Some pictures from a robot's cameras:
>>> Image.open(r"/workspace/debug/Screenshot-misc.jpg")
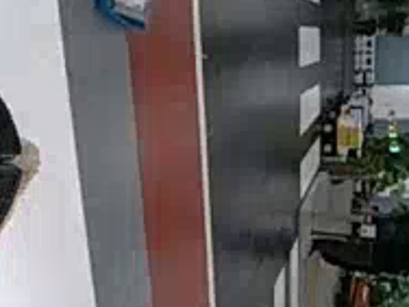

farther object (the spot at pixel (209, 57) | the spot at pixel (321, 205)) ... the spot at pixel (321, 205)
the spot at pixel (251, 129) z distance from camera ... 4.27 m
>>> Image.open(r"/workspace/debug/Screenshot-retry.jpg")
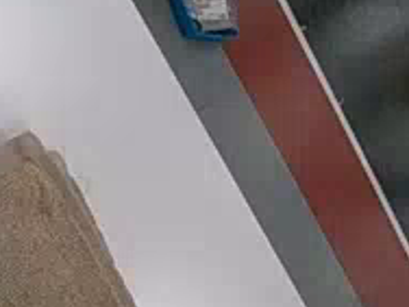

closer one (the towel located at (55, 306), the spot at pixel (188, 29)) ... the towel located at (55, 306)
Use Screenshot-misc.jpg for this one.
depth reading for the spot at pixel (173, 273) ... 2.73 m
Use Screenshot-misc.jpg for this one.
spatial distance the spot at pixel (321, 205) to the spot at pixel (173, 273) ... 5.67 m
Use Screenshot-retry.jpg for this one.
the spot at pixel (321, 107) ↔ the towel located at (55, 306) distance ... 2.59 m
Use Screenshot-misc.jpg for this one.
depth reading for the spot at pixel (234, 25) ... 3.72 m
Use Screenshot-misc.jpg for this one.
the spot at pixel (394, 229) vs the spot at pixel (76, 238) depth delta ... 5.79 m
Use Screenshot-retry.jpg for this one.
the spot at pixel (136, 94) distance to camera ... 0.37 m
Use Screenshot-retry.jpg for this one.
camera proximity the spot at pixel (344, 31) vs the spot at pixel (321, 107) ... the spot at pixel (321, 107)
